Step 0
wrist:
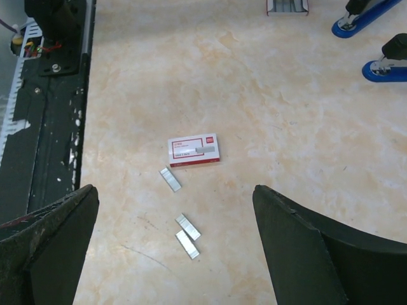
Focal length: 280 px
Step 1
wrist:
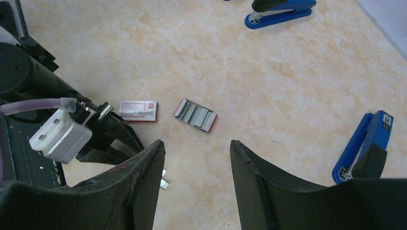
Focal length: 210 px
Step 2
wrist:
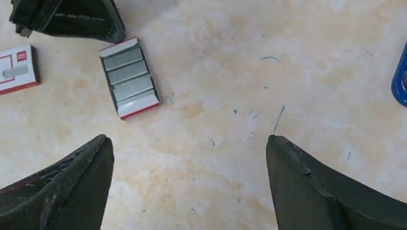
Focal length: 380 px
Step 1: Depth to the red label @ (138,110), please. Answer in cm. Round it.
38 cm
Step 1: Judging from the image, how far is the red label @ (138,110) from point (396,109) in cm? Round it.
49 cm
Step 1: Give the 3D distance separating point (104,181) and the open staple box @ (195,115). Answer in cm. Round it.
31 cm
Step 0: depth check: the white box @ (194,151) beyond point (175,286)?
yes
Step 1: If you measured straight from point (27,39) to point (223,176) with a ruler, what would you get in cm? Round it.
36 cm
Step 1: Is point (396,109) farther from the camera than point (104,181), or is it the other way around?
point (396,109)
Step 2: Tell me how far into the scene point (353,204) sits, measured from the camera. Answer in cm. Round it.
8 cm
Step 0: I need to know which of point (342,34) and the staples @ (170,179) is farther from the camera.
point (342,34)
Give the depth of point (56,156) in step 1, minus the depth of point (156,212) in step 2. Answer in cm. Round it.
-13 cm
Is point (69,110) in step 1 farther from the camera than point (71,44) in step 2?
no
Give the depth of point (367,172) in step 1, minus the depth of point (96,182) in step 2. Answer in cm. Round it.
17 cm
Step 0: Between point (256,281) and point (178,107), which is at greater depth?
point (178,107)
